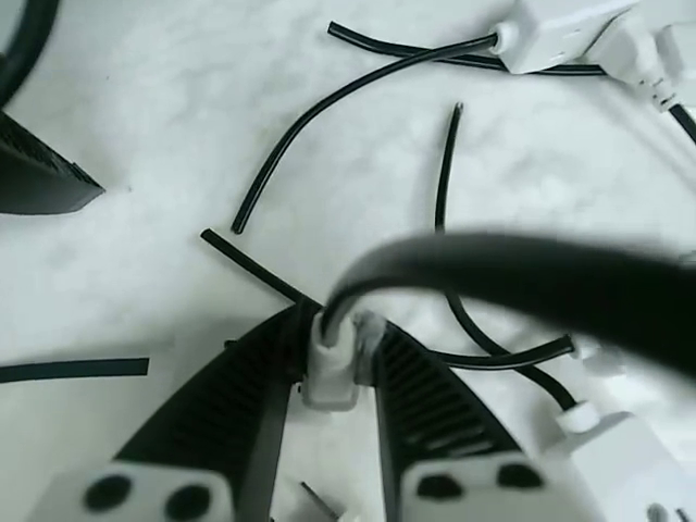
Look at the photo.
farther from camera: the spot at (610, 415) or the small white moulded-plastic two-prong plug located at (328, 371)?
the spot at (610, 415)
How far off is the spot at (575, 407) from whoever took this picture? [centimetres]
14.5 cm
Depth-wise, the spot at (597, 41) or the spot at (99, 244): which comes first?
the spot at (99, 244)
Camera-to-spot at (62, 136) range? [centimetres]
18.0 cm
